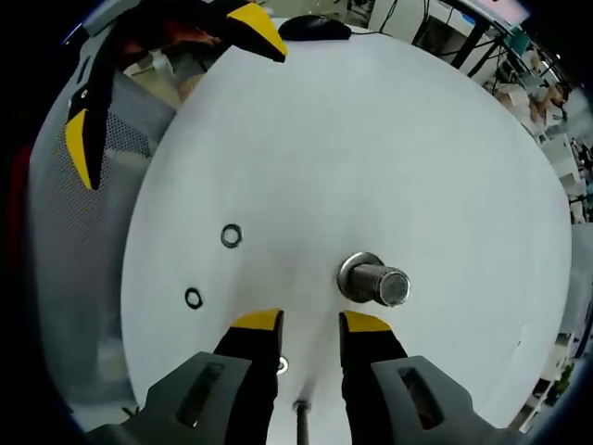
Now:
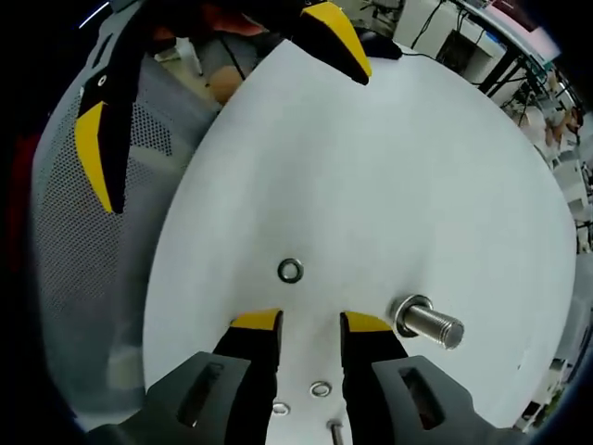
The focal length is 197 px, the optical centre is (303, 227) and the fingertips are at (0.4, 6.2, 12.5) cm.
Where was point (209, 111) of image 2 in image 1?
[171, 111]
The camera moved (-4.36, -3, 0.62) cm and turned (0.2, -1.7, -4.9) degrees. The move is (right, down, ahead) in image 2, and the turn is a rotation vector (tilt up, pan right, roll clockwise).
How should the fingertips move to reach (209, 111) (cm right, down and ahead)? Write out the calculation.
In image 1: (171, 111)
Lens distortion: too large to triangulate
Depth ≈ 16.8 cm
Right of the camera ≈ -10.1 cm
Down from the camera ≈ -12.4 cm
Offset = (right, down, depth) − fingertips = (-10.1, -12.4, 16.8) − (0.4, 6.2, 12.5) = (-10.5, -18.6, 4.3) cm
Between the fingers? no
